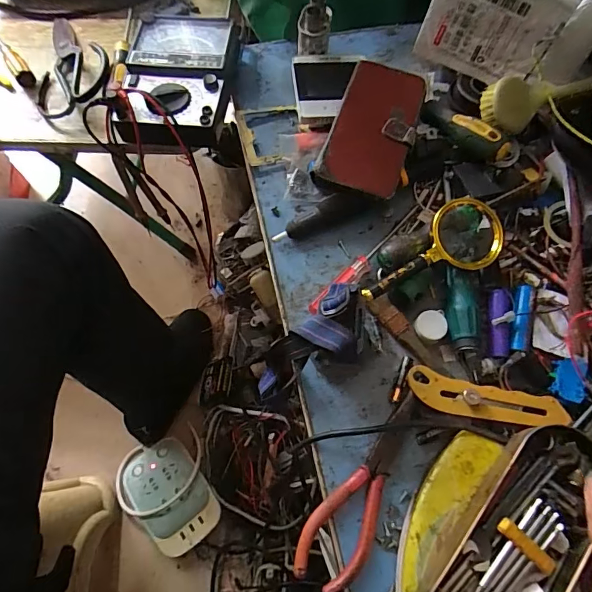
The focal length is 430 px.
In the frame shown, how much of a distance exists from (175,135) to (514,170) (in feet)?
1.214

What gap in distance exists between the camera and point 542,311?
40.2cm

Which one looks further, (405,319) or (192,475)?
(192,475)

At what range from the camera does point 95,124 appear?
504 millimetres

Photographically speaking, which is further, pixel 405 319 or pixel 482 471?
pixel 405 319

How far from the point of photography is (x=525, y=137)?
1.598ft

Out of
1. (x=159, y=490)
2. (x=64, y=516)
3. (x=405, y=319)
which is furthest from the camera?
(x=159, y=490)

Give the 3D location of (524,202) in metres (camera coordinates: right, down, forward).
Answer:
(0.240, -0.098, 0.448)

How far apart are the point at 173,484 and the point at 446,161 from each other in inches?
26.24

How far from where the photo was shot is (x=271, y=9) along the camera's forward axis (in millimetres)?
598

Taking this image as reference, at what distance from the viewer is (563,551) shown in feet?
0.974

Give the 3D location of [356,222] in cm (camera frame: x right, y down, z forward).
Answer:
(6.5, -7.8, 45.8)

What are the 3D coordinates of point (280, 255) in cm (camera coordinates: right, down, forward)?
(-1.5, -4.2, 44.6)

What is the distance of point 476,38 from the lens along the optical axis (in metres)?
0.452

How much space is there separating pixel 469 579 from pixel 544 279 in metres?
0.278

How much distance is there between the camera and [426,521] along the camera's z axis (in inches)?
12.75

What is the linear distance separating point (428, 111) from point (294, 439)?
0.521 m

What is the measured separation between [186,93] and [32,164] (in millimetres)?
772

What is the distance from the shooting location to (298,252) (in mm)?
448

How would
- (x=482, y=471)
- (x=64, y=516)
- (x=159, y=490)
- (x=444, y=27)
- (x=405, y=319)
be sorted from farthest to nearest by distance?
(x=159, y=490), (x=64, y=516), (x=444, y=27), (x=405, y=319), (x=482, y=471)

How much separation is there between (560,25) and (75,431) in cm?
93.1

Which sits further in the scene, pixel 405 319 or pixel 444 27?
pixel 444 27

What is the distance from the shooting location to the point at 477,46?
0.457 meters
